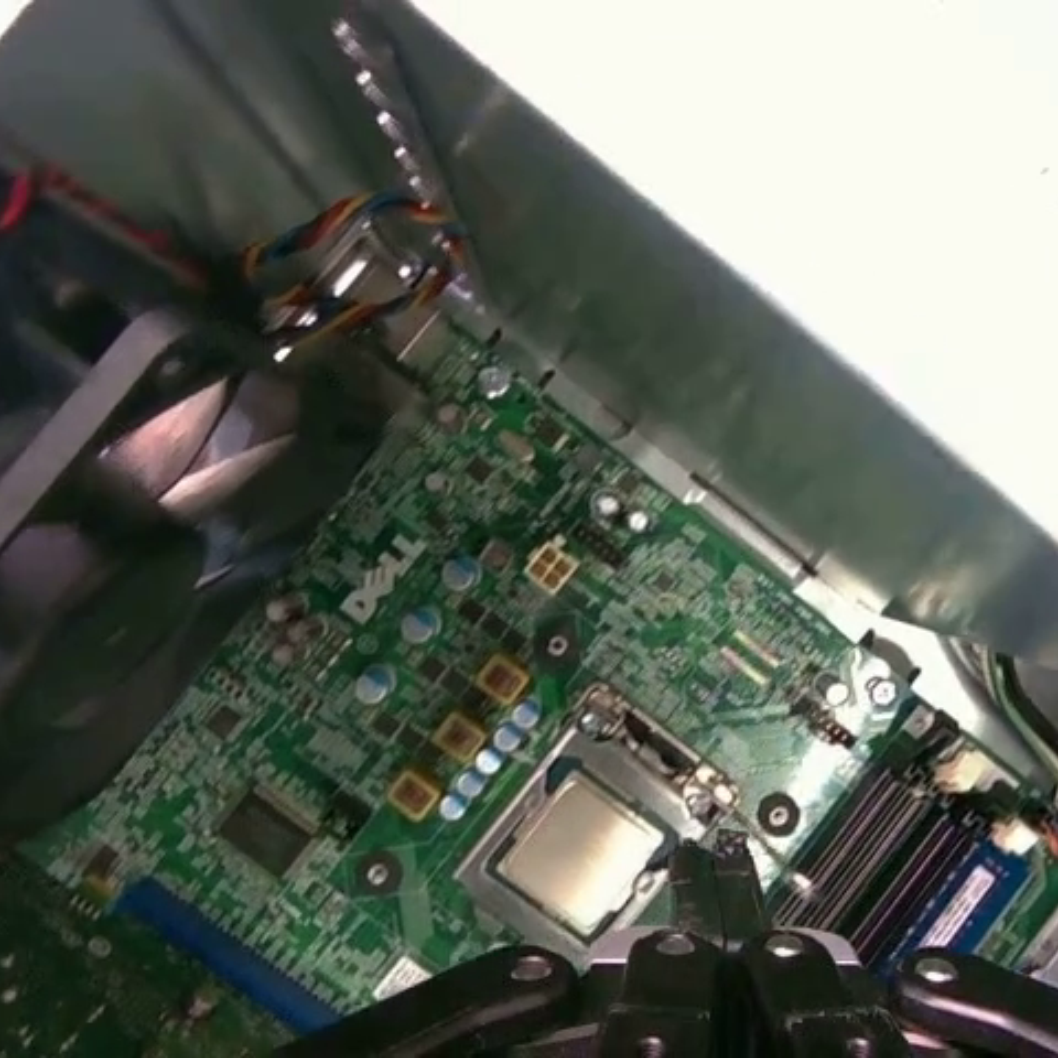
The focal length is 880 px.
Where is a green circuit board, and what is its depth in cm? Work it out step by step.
Position in the image: (501, 571)
Endpoints: (301, 981), (695, 510)
Apparent span = sqrt((695 - 301)^2 + (981 - 510)^2) = 614 px
Actual span: about 16.0 cm
Depth = focal length * actual span / apparent span = 880 * 16.0 / 614 = 22.9 cm
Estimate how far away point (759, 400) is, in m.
0.128
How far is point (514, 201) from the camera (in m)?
0.124
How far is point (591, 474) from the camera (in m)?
0.230
